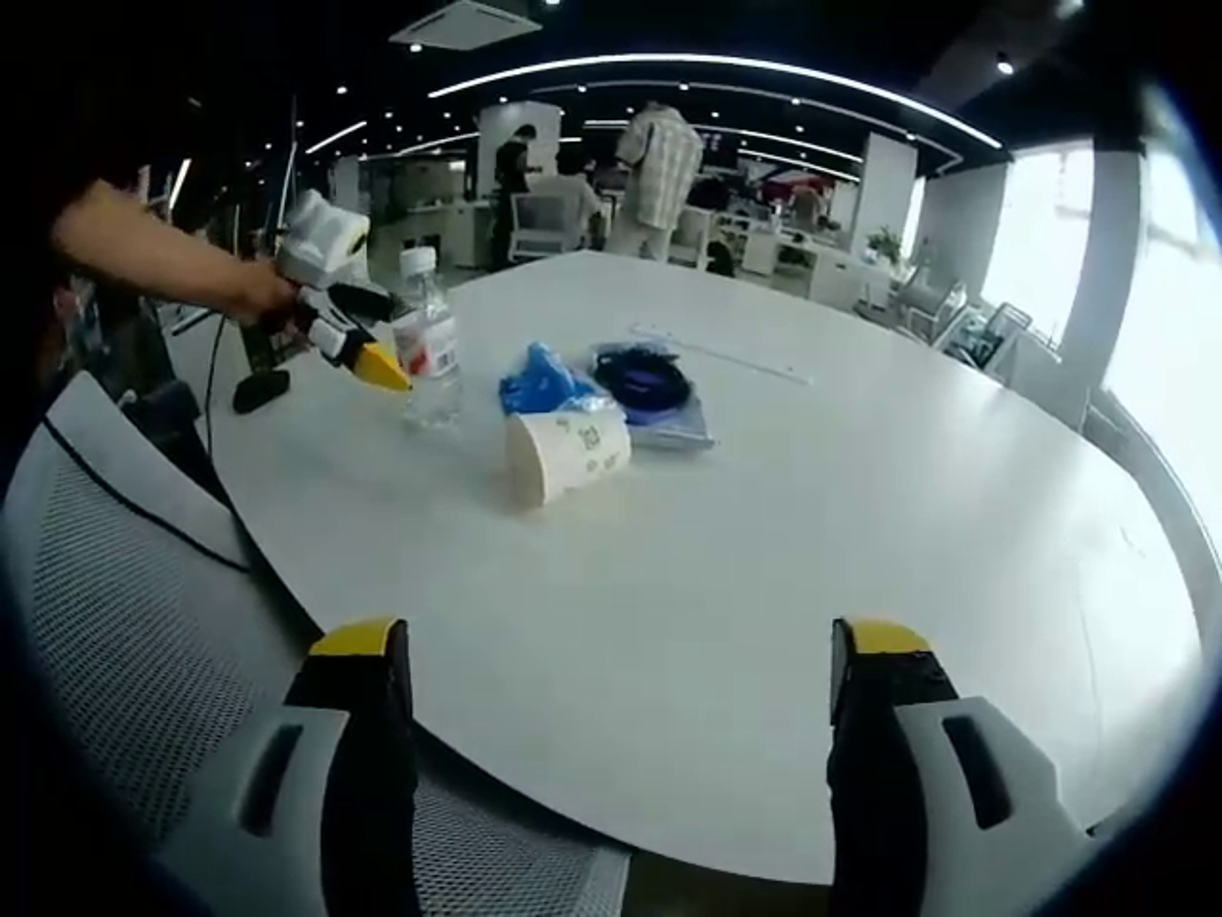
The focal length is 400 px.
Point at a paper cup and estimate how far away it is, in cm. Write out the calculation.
Position in the image: (562, 449)
Opposite edges: (566, 414), (570, 490)
Apparent span = sqrt((570 - 566)**2 + (490 - 414)**2) = 76 px
True span ~ 5.7 cm
Distance from the camera = focal length * true span / apparent span = 400 * 5.7 / 76 = 30.0 cm
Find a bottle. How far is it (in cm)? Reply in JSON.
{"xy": [426, 329], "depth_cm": 30.6}
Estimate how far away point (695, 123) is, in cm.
443.1
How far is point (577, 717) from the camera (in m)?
0.183
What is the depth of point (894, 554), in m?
0.284
